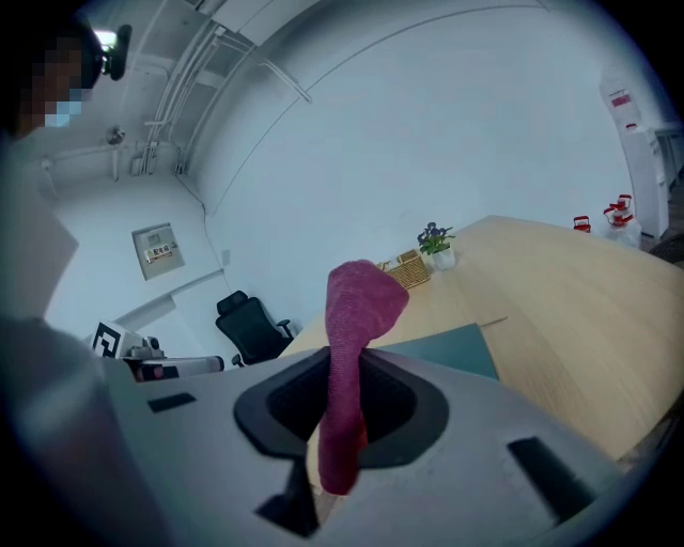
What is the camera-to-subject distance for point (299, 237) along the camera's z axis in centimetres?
129.6

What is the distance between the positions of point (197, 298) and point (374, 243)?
1.979 meters

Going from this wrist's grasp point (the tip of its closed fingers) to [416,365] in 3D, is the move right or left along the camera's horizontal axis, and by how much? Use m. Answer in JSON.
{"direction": "right", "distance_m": 0.045}

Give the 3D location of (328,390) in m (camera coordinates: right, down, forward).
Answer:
(-0.009, 0.077, 0.088)

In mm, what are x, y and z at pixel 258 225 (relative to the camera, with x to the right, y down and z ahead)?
(-827, -427, 1443)

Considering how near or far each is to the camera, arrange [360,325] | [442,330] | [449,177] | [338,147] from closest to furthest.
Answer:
1. [360,325]
2. [442,330]
3. [449,177]
4. [338,147]

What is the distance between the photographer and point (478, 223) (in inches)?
27.74

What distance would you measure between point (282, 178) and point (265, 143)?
16.18 inches

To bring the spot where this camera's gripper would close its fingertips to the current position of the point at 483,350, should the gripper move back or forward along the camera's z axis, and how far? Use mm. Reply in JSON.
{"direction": "forward", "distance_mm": 66}

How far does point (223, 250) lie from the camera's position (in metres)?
1.803

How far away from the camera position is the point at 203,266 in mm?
1612

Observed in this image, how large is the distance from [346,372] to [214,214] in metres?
2.415

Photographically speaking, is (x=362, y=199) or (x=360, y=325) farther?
(x=362, y=199)

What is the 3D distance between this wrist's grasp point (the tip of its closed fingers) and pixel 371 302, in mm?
41

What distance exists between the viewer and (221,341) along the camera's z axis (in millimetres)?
1463

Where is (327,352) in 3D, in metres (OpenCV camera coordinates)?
(-0.009, 0.053, 0.095)

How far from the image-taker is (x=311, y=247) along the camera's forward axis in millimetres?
1278

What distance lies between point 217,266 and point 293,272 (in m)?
1.191

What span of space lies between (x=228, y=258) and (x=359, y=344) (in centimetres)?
227.6

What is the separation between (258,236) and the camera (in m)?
1.487

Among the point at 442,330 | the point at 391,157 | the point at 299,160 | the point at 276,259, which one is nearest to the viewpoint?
the point at 442,330

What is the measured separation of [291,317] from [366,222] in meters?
1.280

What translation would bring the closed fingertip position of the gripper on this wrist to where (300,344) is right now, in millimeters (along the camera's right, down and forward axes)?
(-144, 222, 437)

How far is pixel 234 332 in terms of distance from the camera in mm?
1460

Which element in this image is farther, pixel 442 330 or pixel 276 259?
pixel 276 259

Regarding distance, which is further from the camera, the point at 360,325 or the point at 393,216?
the point at 393,216

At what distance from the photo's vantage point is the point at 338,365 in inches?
3.58
